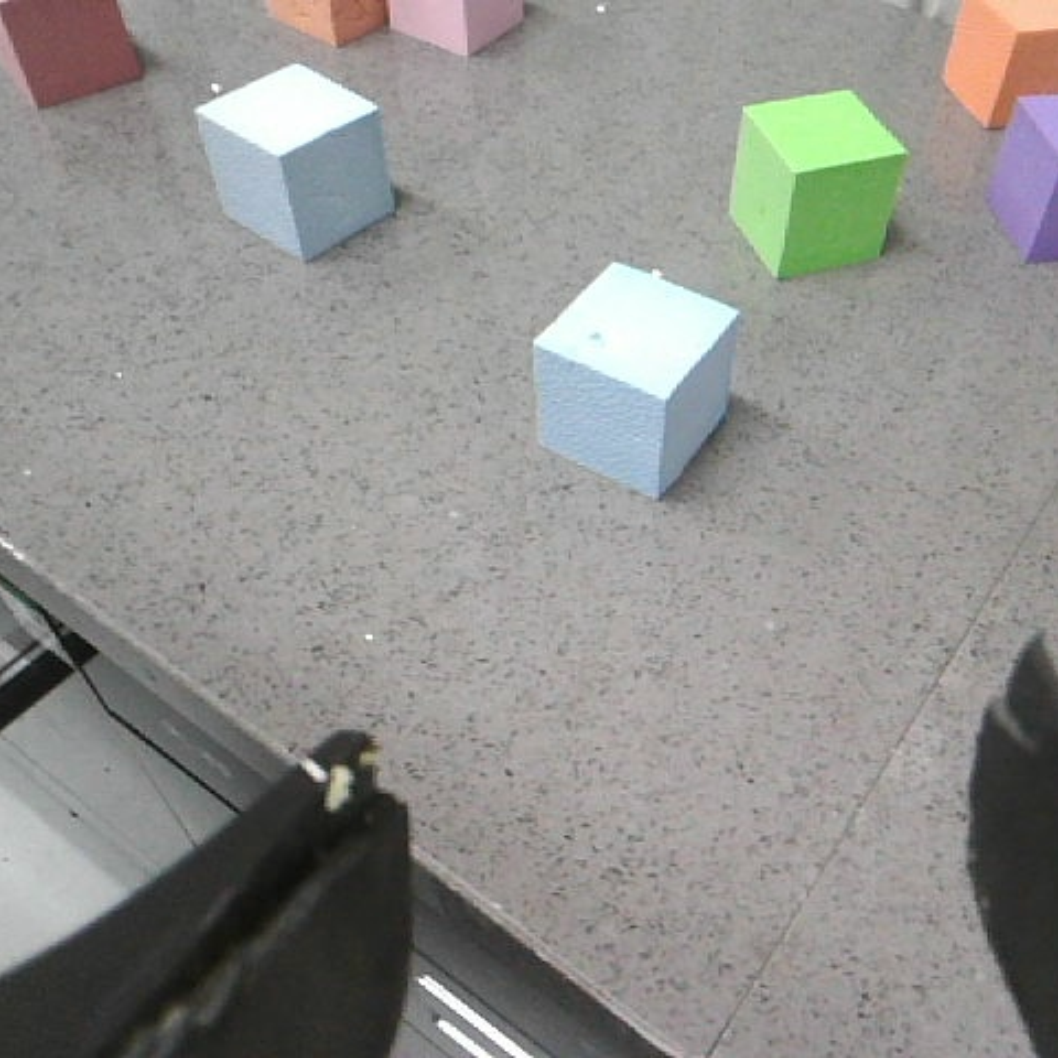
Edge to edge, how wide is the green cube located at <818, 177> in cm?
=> 8.9 cm
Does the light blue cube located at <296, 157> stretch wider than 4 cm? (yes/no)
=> yes
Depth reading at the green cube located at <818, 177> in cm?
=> 50.6 cm
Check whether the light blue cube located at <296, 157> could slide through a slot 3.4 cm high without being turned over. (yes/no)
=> no
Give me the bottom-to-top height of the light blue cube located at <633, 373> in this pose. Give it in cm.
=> 6.1 cm
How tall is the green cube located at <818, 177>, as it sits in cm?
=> 6.2 cm
